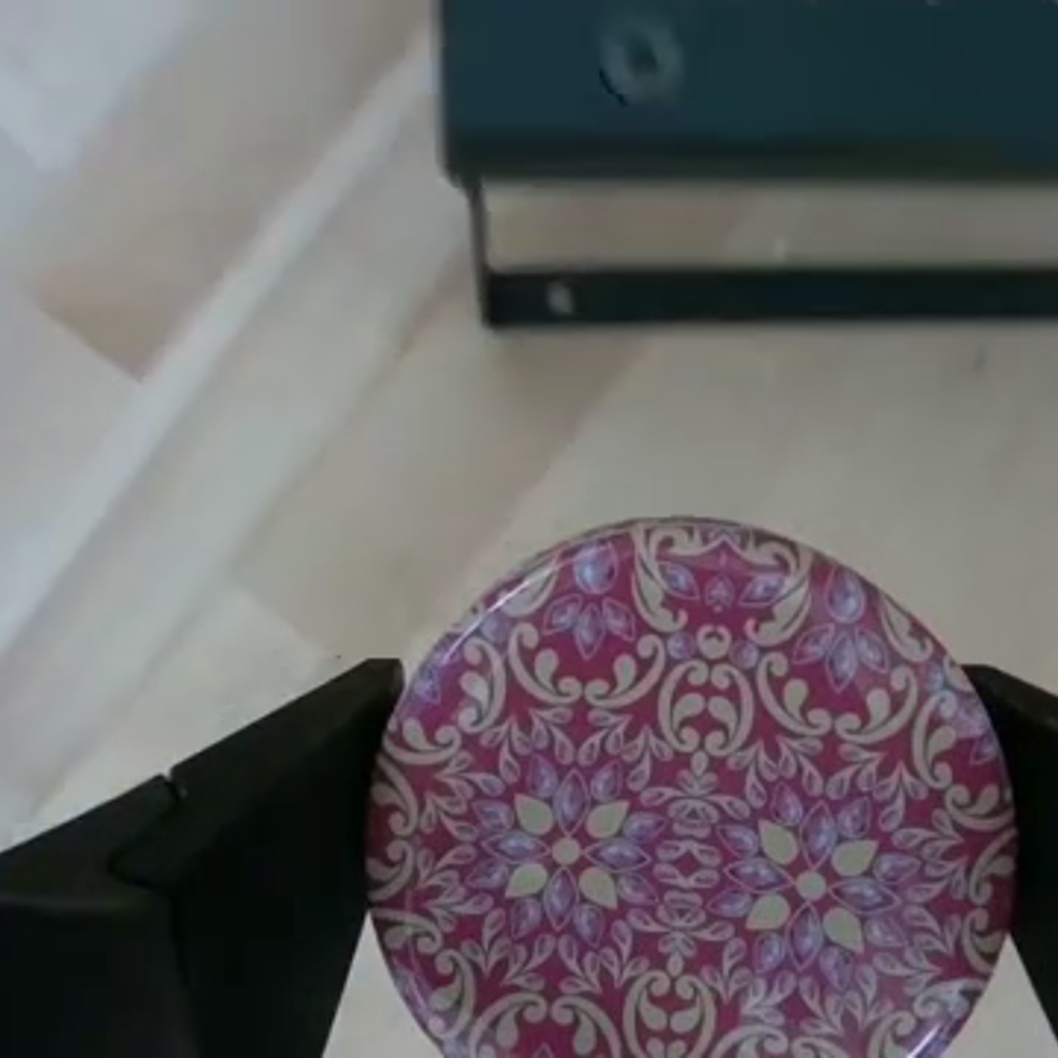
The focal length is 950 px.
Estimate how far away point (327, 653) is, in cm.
24.3
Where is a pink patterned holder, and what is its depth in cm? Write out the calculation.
Location: (689, 824)
Edge pixels: (374, 789), (1009, 789)
Apparent span = 1009 - 374 = 635 px
Physical span: about 5.7 cm
Distance = focal length * physical span / apparent span = 950 * 5.7 / 635 = 8.5 cm
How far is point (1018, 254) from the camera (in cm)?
25.7
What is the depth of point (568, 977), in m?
0.087
